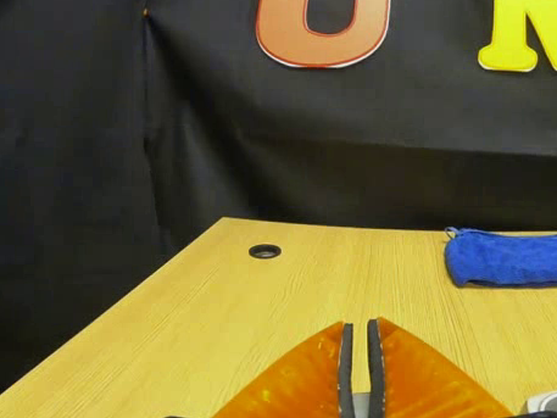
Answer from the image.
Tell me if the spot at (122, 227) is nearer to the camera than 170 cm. yep
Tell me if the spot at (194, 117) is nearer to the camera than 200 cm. yep
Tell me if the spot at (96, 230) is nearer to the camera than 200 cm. yep
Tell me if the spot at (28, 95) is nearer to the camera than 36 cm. nope
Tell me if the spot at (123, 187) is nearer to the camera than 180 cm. yep
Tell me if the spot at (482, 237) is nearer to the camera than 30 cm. nope
